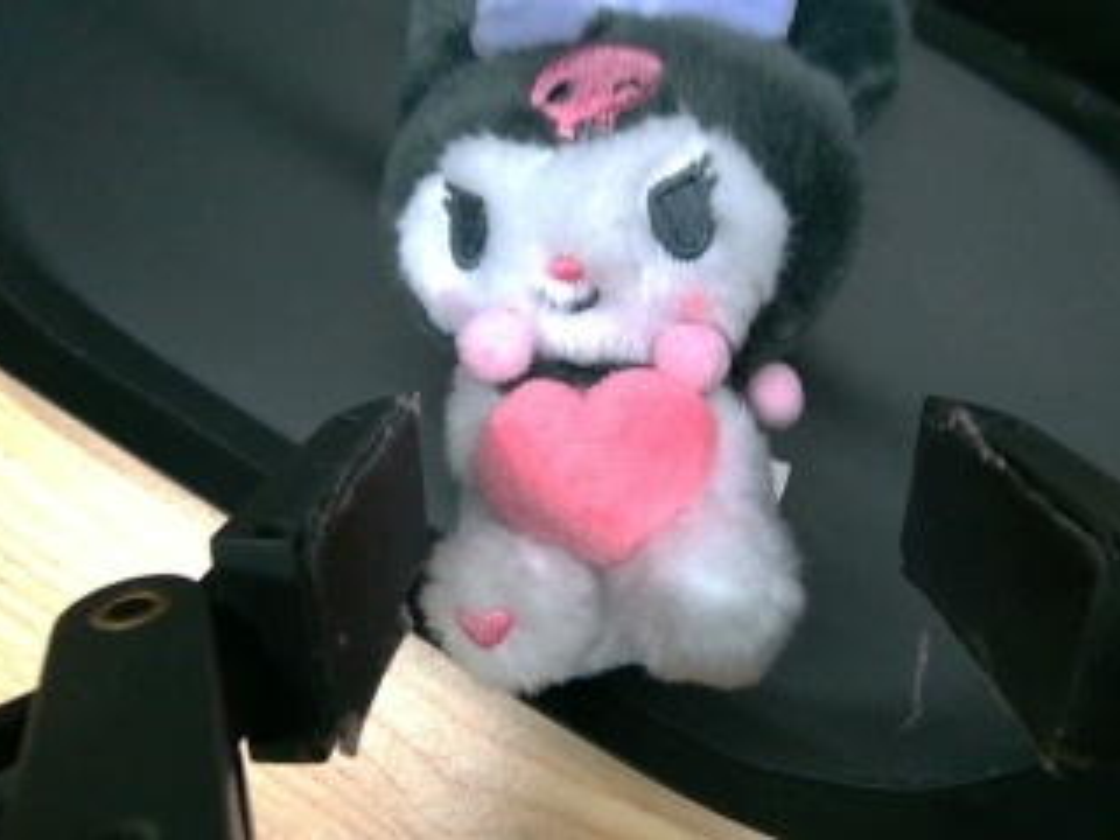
Q1. Judging by the image, how wide do you think the pink felt heart at pixel 593,463 is?
A1. I'd say 2.8 centimetres.

Q2. Checking: how far is the small plush toy at pixel 624,180 from the pink felt heart at pixel 593,463?
A2. About 4.0 centimetres apart.

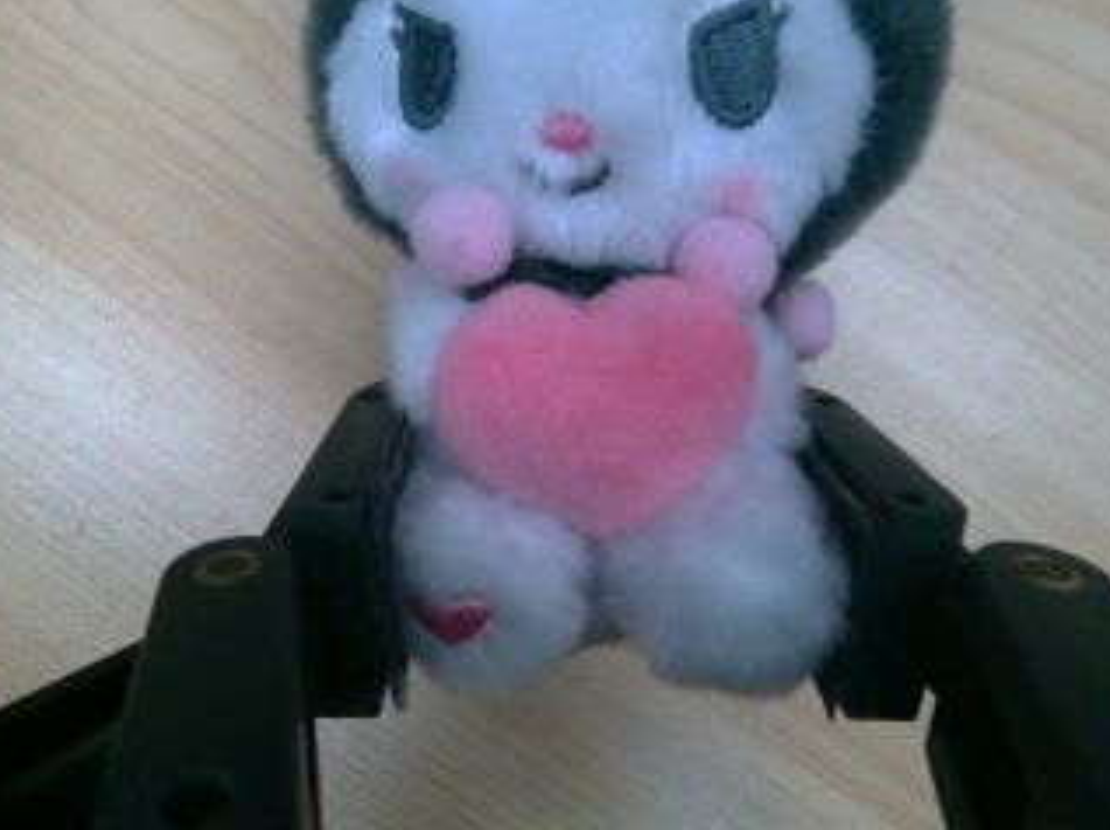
Q3. Checking: how far is the pink felt heart at pixel 593,393 from the small plush toy at pixel 614,152?
A3. About 2.0 centimetres apart.

